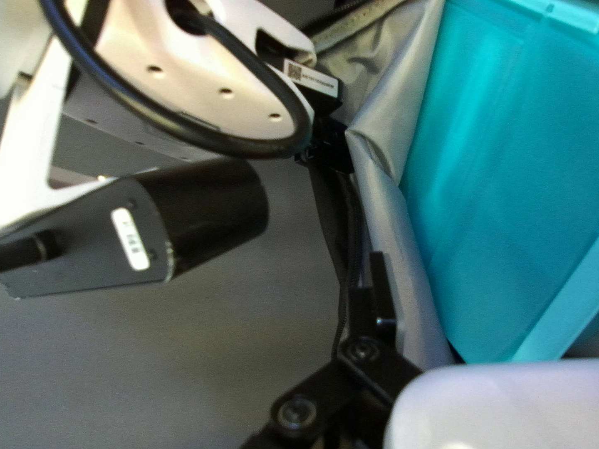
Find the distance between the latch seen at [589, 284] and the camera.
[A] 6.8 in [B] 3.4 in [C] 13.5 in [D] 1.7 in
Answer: A
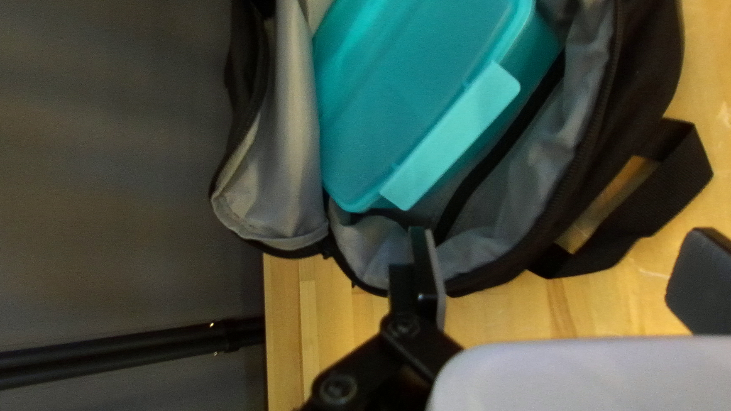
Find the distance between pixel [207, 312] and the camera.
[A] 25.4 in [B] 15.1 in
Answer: A
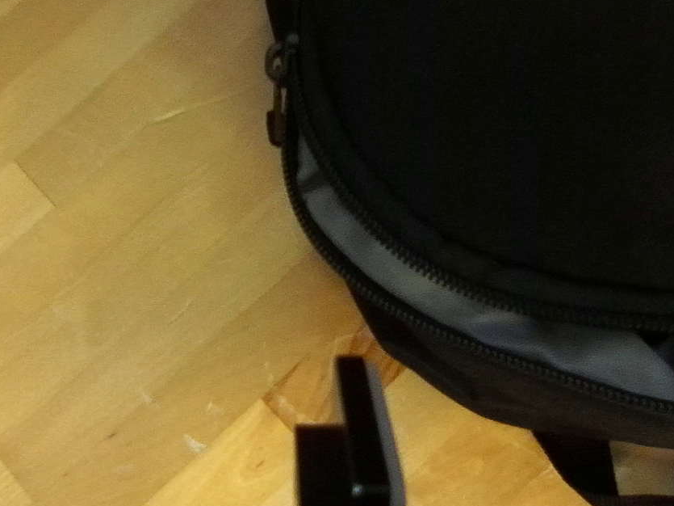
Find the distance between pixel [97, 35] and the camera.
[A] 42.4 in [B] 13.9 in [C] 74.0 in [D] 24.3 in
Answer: B
